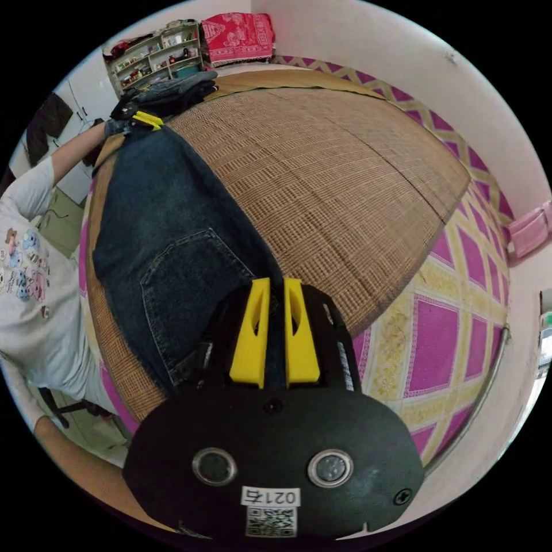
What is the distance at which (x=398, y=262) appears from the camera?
229 millimetres

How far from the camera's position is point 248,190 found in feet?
0.843

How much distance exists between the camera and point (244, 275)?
7.75 inches

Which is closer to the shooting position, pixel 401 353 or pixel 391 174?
pixel 401 353

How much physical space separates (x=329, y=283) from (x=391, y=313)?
0.118 m

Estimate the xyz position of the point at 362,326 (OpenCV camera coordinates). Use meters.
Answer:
(0.119, 0.063, 0.202)

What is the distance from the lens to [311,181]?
0.874 feet

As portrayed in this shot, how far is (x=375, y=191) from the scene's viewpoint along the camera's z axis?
272 millimetres

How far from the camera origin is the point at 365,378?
19.2 centimetres

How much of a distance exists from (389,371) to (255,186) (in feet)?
1.251

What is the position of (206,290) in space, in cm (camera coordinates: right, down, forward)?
(-8.8, 1.2, 19.1)

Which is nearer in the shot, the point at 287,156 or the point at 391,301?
the point at 391,301

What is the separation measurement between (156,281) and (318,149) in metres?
0.417

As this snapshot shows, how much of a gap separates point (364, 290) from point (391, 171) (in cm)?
35.4

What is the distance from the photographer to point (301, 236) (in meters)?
0.236

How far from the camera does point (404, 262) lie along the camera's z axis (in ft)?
0.755

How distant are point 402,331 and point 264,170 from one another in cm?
37.6

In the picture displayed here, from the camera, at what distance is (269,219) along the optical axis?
242 millimetres

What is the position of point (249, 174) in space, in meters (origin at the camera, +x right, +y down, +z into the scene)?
(-0.052, -0.200, 0.266)

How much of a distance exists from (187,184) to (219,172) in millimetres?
67

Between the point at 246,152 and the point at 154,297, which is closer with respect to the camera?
the point at 154,297
